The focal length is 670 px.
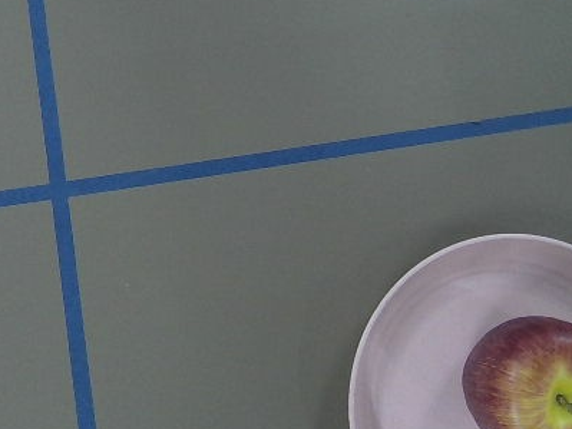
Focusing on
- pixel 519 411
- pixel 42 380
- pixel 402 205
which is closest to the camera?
pixel 519 411

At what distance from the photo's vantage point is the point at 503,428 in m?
0.347

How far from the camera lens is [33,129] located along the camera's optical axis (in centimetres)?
40.7

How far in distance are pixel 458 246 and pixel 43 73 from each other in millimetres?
275

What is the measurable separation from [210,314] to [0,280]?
12.7 cm

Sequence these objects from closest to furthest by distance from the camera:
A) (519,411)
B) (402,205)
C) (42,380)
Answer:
(519,411), (42,380), (402,205)

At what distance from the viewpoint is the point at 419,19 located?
17.21 inches

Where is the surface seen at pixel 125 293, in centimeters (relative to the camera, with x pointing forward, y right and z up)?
(39.9, -9.7, -4.8)

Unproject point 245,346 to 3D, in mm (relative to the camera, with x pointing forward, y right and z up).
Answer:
(401, -24, -79)

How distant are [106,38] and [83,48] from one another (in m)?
0.016

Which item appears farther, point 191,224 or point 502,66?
point 502,66

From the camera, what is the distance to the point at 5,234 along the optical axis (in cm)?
39.7

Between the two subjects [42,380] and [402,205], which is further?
[402,205]

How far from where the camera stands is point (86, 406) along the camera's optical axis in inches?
15.29

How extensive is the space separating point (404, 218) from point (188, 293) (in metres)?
0.142

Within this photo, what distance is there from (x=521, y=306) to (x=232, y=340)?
0.583 feet

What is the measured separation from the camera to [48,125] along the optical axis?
0.408m

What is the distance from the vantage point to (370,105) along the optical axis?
0.427m

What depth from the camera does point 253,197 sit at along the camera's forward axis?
41.3 cm

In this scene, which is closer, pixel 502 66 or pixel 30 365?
pixel 30 365

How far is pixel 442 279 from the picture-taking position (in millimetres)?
404

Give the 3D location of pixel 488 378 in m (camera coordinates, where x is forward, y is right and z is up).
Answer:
(0.355, 0.107, -0.086)

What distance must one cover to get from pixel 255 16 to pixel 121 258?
0.177 meters
